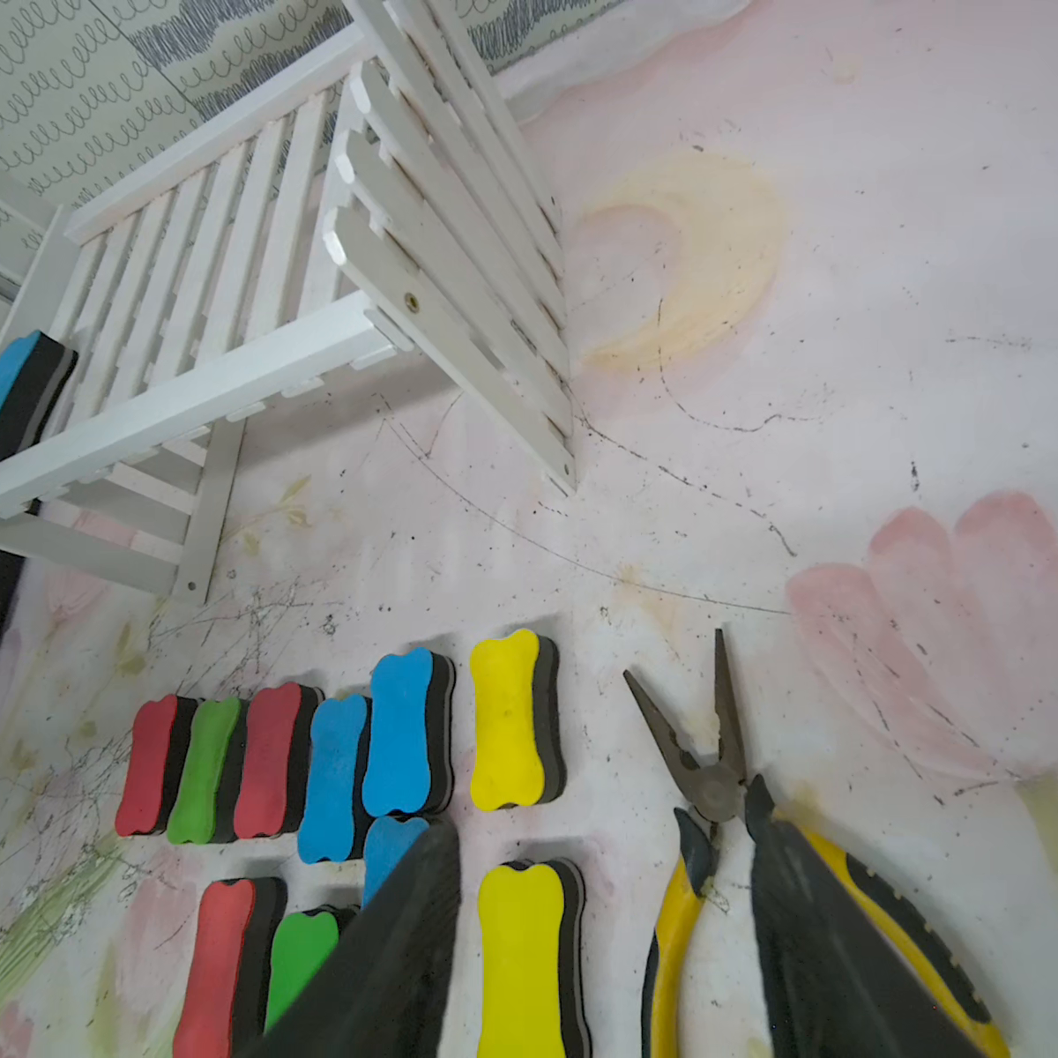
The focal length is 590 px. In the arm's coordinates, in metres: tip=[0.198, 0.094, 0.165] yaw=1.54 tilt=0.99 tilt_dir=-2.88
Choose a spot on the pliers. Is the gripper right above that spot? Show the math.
Pliers: pixel (916, 1004)
Spot straight below the gripper: (764, 845)
Gap right in the picture ≈ 0.042 m
Gap up in the picture ≈ -0.011 m
Picture right, in the arm's axes = (cos(yaw), sin(yaw)) = (cos(1.54), sin(1.54)) = (0.031, 1.000)
Picture up, in the arm's axes = (-sin(yaw), cos(yaw)) = (-1.000, 0.031)
Move = gap right × picture right + gap up × picture up = 0.042 × (0.031, 1.000) + (-0.011) × (-1.000, 0.031) = (0.012, 0.042) m
New position = tip + move = (0.198, 0.094) + (0.012, 0.042) = (0.210, 0.136) m
Distance to move = √(0.012² + 0.042²) = 0.044 m
Lined up (within 0.02 m)? 0.044 ≥ 0.02, so no
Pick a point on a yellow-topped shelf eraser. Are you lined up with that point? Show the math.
Yellow-topped shelf eraser: pixel (516, 769)
Spot straight below the gripper: (764, 845)
Gap right in the picture ≈ -0.099 m
Gap up in the picture ≈ 0.026 m
Picture right, in the arm's axes = (cos(yaw), sin(yaw)) = (cos(1.54), sin(1.54)) = (0.031, 1.000)
Picture up, in the arm's axes = (-sin(yaw), cos(yaw)) = (-1.000, 0.031)
Move = gap right × picture right + gap up × picture up = -0.099 × (0.031, 1.000) + 0.026 × (-1.000, 0.031) = (-0.029, -0.098) m
New position = tip + move = (0.198, 0.094) + (-0.029, -0.098) = (0.169, -0.004) m
Distance to move = √((-0.029)² + (-0.098)²) = 0.102 m
Lined up (within 0.02 m)? 0.102 ≥ 0.02, so no
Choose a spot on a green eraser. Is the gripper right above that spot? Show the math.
Green eraser: pixel (204, 809)
Spot straight below the gripper: (764, 845)
Gap right in the picture ≈ -0.292 m
Gap up in the picture ≈ 0.011 m
Picture right, in the arm's axes = (cos(yaw), sin(yaw)) = (cos(1.54), sin(1.54)) = (0.031, 1.000)
Picture up, in the arm's axes = (-sin(yaw), cos(yaw)) = (-1.000, 0.031)
Move = gap right × picture right + gap up × picture up = -0.292 × (0.031, 1.000) + 0.011 × (-1.000, 0.031) = (-0.020, -0.292) m
New position = tip + move = (0.198, 0.094) + (-0.020, -0.292) = (0.178, -0.198) m
Distance to move = √((-0.020)² + (-0.292)²) = 0.293 m
Lined up (within 0.02 m)? 0.293 ≥ 0.02, so no
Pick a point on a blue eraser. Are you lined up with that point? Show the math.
Blue eraser: pixel (334, 821)
Spot straight below the gripper: (764, 845)
Gap right in the picture ≈ -0.199 m
Gap up in the picture ≈ 0.007 m
Picture right, in the arm's axes = (cos(yaw), sin(yaw)) = (cos(1.54), sin(1.54)) = (0.031, 1.000)
Picture up, in the arm's axes = (-sin(yaw), cos(yaw)) = (-1.000, 0.031)
Move = gap right × picture right + gap up × picture up = -0.199 × (0.031, 1.000) + 0.007 × (-1.000, 0.031) = (-0.013, -0.199) m
New position = tip + move = (0.198, 0.094) + (-0.013, -0.199) = (0.185, -0.105) m
Distance to move = √((-0.013)² + (-0.199)²) = 0.199 m
Lined up (within 0.02 m)? 0.199 ≥ 0.02, so no
